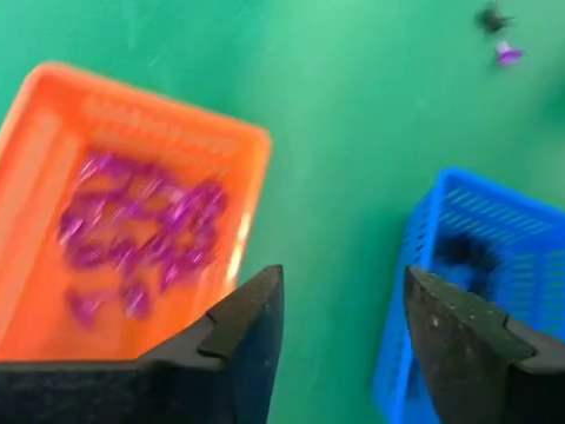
The fingertips would draw even with the orange tray located at (2, 319) after a forward move of 0.060 m.
The side of the gripper that the orange tray located at (2, 319) is on is the left.
In the camera picture, the vertical way to aim at the orange tray located at (2, 319) is down.
